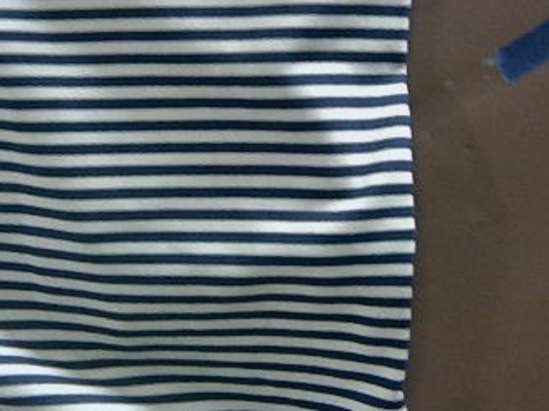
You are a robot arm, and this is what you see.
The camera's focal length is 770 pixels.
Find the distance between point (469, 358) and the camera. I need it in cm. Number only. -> 24.1
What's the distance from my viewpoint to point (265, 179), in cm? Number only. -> 22.3
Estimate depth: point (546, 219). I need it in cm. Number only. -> 23.1
